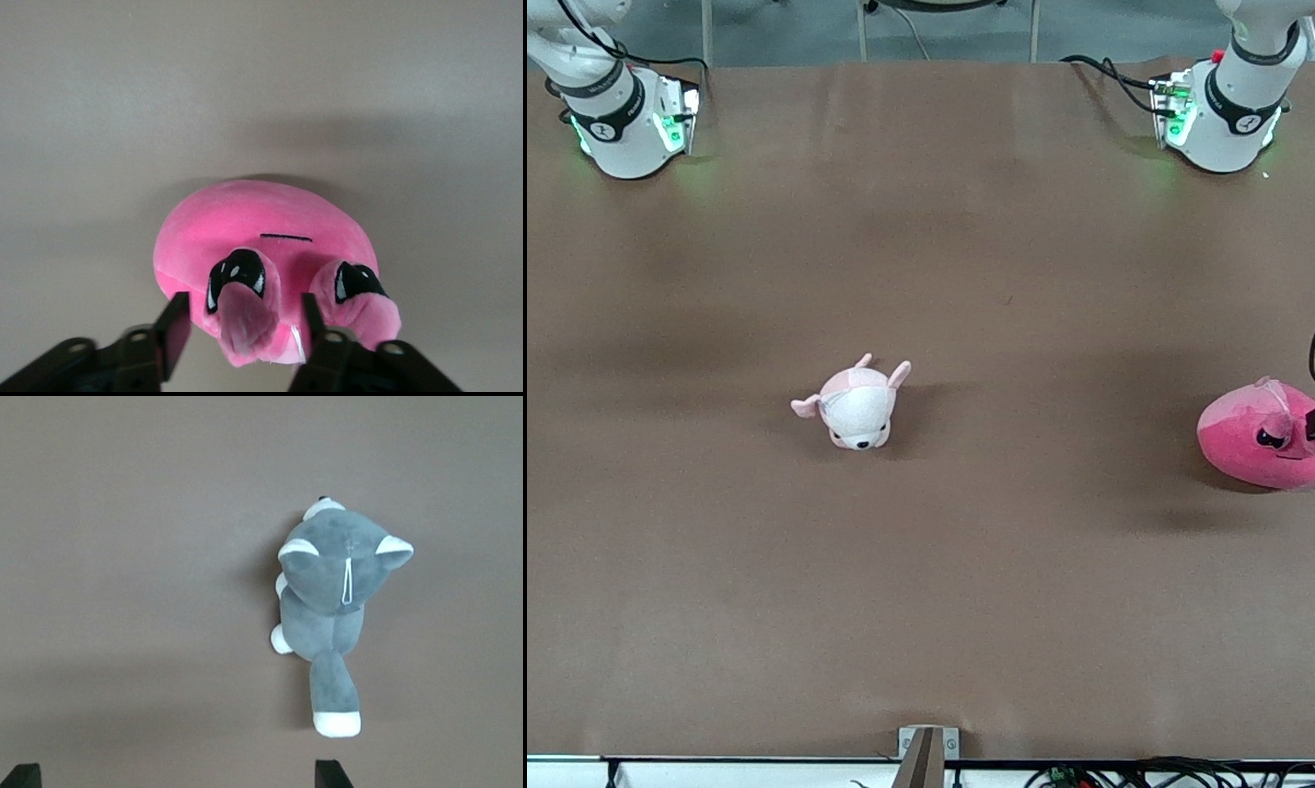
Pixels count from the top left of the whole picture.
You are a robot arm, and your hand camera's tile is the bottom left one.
**The husky plush at [334, 604] is on the left or the right of the end effector?**
right

**I'd like the distance from the camera to the husky plush at [334, 604]. (in meters) Round it.**
0.49 m

